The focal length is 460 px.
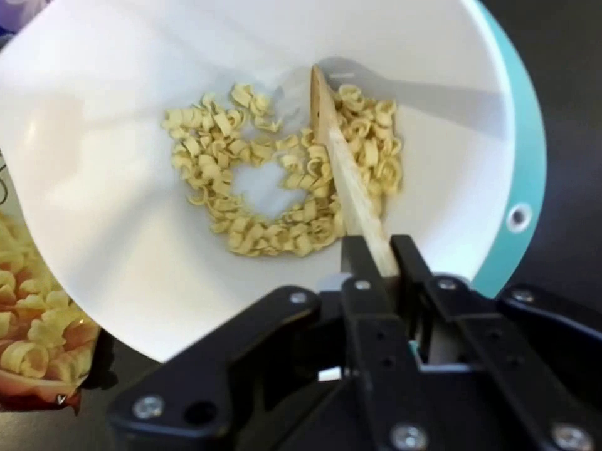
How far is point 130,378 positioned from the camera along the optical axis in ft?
1.45

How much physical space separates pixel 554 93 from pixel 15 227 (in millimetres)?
486

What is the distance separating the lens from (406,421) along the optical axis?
7.6 cm

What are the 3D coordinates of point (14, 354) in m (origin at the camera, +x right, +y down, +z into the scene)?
(-0.250, 0.113, 0.401)

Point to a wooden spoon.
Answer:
[350, 182]

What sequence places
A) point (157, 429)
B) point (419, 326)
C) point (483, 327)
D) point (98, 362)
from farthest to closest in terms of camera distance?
point (98, 362), point (419, 326), point (483, 327), point (157, 429)

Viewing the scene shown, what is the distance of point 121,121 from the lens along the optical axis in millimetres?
305

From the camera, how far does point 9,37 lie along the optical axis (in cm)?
38.0

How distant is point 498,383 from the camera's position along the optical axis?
8.5 cm

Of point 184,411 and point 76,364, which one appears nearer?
point 184,411

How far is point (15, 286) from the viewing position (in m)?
0.38

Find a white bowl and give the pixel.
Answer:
[101, 163]

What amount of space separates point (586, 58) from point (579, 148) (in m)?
0.08

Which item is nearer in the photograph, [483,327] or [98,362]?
[483,327]

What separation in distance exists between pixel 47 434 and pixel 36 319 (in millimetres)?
125

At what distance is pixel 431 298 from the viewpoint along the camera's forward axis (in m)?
0.12

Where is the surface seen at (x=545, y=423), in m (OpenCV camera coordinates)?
(0.040, 0.032, 0.075)

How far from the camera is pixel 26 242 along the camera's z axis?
0.38 metres

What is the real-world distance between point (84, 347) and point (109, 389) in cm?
5.4
